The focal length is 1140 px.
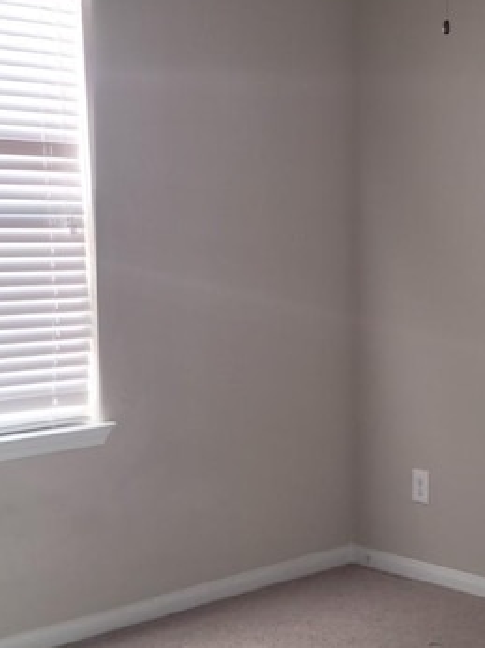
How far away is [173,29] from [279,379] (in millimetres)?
1379

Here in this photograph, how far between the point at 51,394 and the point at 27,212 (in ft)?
1.99

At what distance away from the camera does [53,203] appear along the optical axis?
3.78 metres

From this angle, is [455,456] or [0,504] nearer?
[0,504]

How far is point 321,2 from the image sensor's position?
14.7 feet

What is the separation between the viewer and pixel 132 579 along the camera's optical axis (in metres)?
4.01

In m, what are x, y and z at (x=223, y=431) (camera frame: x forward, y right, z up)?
(4.27, -0.07, -0.40)

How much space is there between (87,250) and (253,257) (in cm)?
73

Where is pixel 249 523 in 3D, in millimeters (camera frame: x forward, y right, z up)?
(4368, 31, -754)

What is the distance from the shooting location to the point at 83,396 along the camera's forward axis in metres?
3.92

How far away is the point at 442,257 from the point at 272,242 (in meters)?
0.65

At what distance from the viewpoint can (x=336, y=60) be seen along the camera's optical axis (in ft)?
14.9

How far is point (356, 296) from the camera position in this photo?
15.3 ft

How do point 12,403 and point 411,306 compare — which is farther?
point 411,306

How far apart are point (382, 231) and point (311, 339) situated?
1.70ft

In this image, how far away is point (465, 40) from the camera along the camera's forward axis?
419cm

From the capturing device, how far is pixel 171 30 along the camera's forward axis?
4.02m

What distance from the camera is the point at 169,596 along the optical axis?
4.12 m

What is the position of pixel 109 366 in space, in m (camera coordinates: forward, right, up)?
(3.93, -0.45, -0.14)

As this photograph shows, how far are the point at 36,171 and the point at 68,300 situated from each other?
1.44 ft

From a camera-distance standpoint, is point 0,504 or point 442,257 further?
point 442,257
